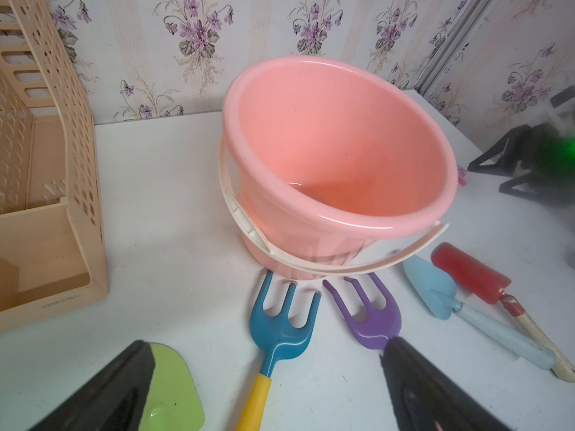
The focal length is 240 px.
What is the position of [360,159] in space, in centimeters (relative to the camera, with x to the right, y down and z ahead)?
(9.6, -7.0, 33.0)

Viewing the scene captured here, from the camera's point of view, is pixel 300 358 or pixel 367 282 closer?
pixel 300 358

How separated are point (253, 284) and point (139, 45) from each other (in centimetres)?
38.9

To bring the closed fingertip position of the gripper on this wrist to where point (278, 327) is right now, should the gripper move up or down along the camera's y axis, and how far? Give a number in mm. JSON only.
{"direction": "down", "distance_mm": 67}

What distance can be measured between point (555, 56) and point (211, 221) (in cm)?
78.5

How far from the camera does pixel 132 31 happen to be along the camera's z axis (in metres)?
0.348

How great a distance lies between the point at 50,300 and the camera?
21.2 centimetres

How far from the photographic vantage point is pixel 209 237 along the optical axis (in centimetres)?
32.9

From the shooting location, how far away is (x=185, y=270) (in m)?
0.298

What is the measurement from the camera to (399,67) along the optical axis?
26.59 inches

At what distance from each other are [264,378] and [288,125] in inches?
10.69

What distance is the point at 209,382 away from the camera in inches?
9.71

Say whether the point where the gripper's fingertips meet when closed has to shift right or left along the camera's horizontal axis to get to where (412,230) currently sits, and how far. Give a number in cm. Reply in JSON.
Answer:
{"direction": "right", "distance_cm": 9.5}

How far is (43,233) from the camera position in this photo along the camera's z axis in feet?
0.728

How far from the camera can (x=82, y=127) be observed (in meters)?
0.319

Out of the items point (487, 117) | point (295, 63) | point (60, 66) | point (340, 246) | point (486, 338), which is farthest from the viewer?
point (487, 117)

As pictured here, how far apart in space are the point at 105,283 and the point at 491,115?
897 millimetres

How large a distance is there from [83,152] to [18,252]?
0.135m

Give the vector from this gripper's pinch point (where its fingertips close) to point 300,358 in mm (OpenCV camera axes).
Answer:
(21, 104, 186)

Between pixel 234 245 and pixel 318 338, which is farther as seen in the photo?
pixel 234 245

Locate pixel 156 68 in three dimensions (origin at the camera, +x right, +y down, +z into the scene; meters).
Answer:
(-0.225, -0.237, 0.396)

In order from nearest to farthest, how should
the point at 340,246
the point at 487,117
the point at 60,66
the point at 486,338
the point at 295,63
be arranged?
1. the point at 340,246
2. the point at 295,63
3. the point at 60,66
4. the point at 486,338
5. the point at 487,117

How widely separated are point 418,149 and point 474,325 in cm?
25.5

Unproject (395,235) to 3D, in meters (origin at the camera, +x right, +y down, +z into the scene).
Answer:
(0.074, 0.013, 0.175)

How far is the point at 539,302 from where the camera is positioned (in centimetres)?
41.6

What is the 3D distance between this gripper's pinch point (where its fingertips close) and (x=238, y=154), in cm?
12.5

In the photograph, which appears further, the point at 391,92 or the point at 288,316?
the point at 288,316
